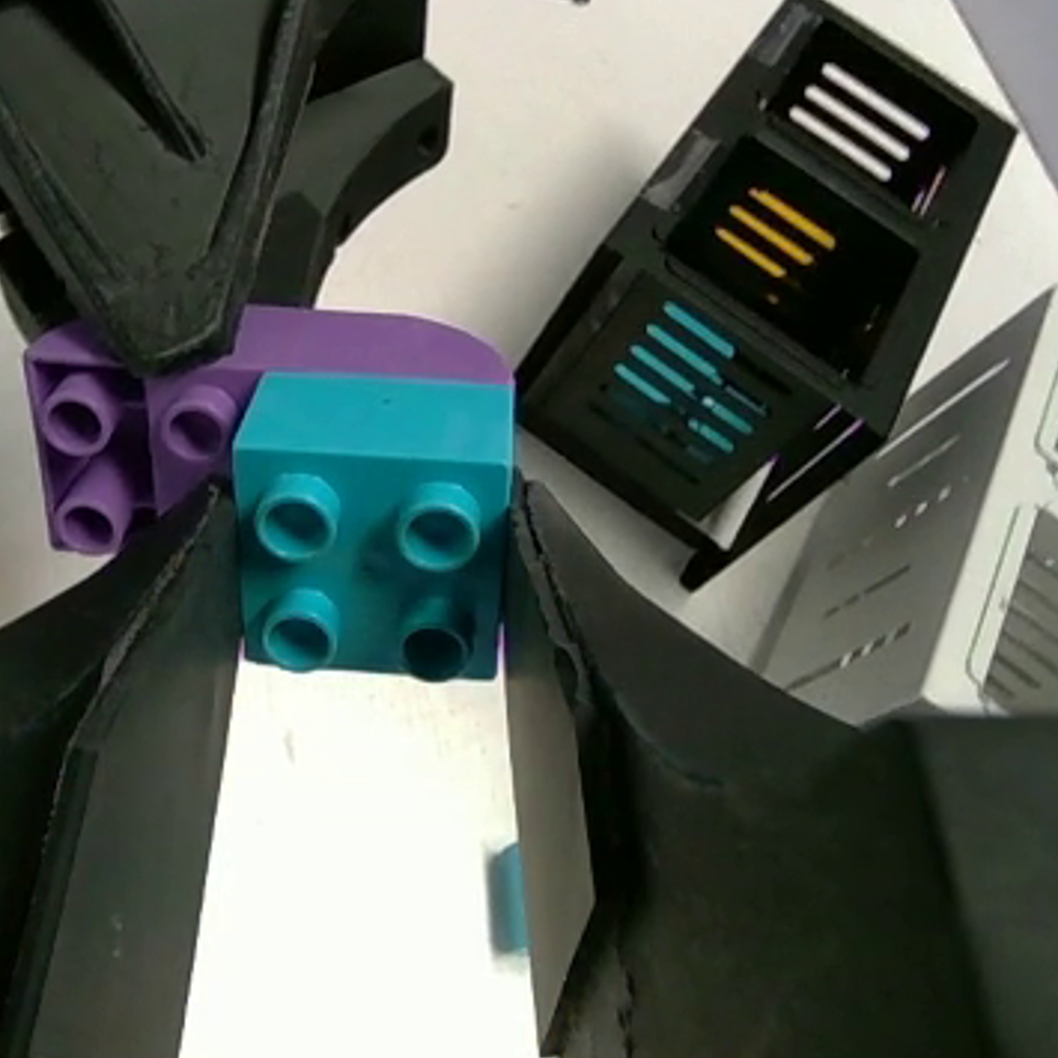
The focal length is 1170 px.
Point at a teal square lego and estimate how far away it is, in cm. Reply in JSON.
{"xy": [374, 481], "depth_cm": 12.8}
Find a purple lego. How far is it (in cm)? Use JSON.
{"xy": [129, 448], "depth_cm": 15.5}
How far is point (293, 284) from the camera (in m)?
0.204
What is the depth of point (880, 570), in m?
0.395
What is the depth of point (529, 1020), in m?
0.363
